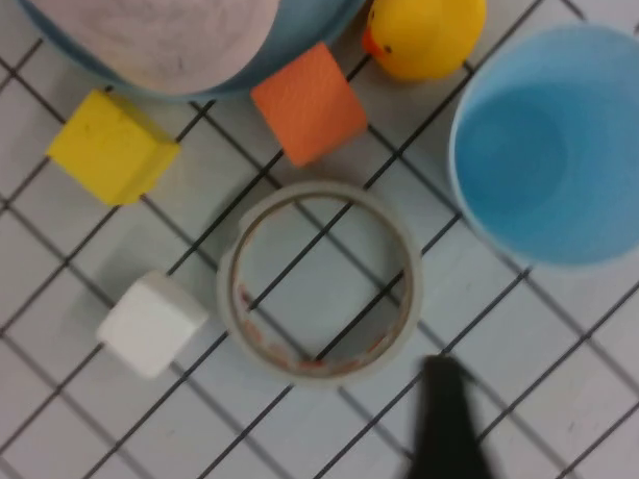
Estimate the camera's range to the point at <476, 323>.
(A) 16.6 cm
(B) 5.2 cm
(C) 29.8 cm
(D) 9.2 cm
(C)
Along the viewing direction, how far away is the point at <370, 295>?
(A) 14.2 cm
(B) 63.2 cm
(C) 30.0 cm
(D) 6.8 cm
(C)
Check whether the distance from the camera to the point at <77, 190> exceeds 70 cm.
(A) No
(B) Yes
(A)
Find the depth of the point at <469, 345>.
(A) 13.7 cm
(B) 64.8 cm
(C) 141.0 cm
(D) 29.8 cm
(D)
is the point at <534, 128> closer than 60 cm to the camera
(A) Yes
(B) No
(A)
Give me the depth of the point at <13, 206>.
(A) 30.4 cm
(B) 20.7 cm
(A)
